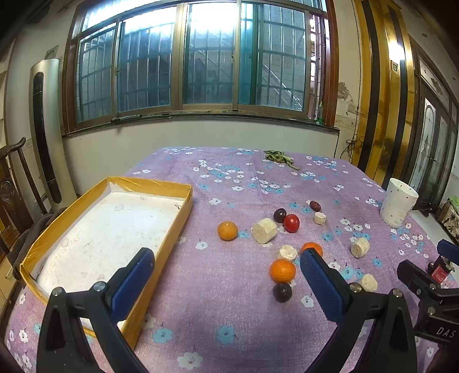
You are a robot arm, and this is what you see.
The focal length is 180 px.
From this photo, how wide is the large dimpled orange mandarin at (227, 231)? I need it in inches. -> It measures about 1.3 in.
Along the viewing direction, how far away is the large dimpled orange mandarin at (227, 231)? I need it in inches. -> 10.7 in.
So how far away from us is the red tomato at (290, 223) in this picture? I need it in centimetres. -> The depth is 28.9 cm.
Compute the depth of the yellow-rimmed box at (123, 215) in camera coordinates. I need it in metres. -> About 0.309 m.
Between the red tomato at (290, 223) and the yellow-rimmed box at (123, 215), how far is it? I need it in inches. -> Close to 12.5 in.
